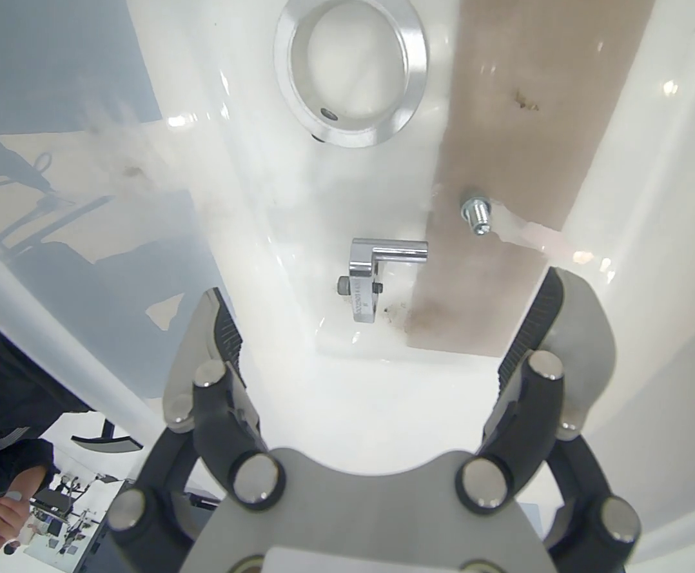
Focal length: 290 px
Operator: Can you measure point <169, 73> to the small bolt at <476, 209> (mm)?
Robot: About 130 mm
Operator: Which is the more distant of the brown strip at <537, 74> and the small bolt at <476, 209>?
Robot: The small bolt
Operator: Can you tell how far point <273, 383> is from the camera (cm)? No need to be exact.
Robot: About 27 cm
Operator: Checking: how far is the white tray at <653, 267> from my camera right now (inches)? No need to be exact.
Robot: About 5 in
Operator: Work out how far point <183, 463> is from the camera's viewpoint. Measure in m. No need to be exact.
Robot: About 0.09 m
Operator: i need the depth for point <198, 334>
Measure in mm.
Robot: About 101 mm
